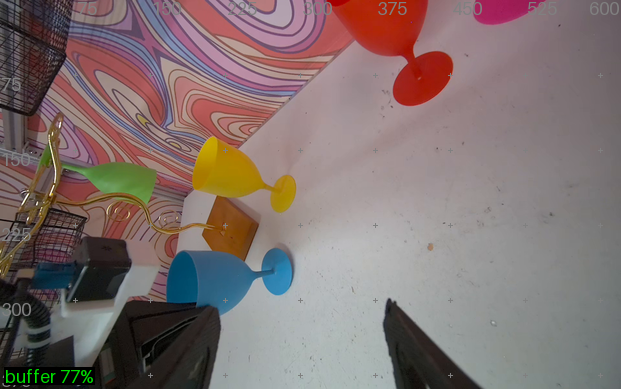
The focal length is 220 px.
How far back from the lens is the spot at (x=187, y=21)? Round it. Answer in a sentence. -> The z-distance from the camera to the spot at (x=187, y=21) is 42 centimeters.
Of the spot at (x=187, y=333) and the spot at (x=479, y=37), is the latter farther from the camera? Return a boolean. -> True
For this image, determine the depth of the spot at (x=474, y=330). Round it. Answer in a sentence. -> From where the picture was taken, the spot at (x=474, y=330) is about 20 centimeters away.
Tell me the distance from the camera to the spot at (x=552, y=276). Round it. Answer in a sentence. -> Looking through the camera, the spot at (x=552, y=276) is about 18 centimeters away.
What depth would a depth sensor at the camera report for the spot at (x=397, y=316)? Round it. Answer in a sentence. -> The camera is separated from the spot at (x=397, y=316) by 8 centimeters.
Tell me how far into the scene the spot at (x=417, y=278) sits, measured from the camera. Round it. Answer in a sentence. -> The distance between the lens and the spot at (x=417, y=278) is 24 centimeters.
